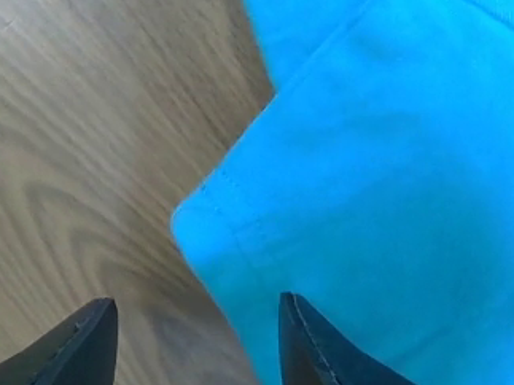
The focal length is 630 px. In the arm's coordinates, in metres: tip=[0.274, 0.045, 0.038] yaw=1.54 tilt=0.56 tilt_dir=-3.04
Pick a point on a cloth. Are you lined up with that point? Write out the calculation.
Cloth: at (478, 169)
Spot straight below the gripper: (202, 290)
Error right in the image ≈ 0.062 m
Error up in the image ≈ 0.034 m
Image right, in the arm's axes = (cos(yaw), sin(yaw)) = (cos(1.54), sin(1.54)) = (0.031, 1.000)
Image up, in the arm's axes = (-sin(yaw), cos(yaw)) = (-1.000, 0.031)
Move = error right × image right + error up × image up = 0.062 × (0.031, 1.000) + 0.034 × (-1.000, 0.031) = (-0.032, 0.063) m
New position = tip + move = (0.274, 0.045) + (-0.032, 0.063) = (0.242, 0.108) m
Length of the move = √((-0.032)² + 0.063²) = 0.071 m
Lined up (within 0.02 m)? 0.071 ≥ 0.02, so no
